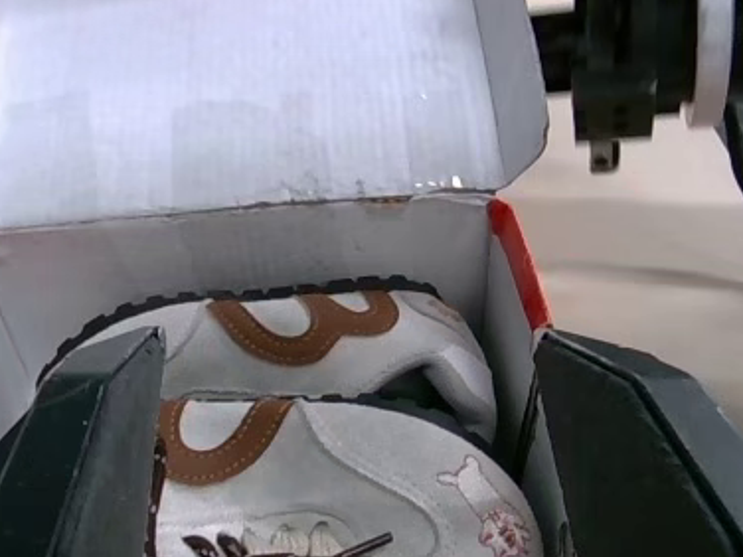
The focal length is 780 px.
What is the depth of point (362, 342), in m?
0.24
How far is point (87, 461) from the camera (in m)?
0.07
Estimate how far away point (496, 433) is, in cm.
25.4
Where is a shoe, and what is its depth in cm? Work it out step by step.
Pixel: (398, 344)
Edge pixels: (110, 320), (488, 368)
Size in the image = sqrt((488 - 110)^2 + (368 - 320)^2) = 381 px
Actual size ≈ 12.4 cm
Distance from the camera = focal length * actual size / size in the image = 780 * 12.4 / 381 = 25.4 cm
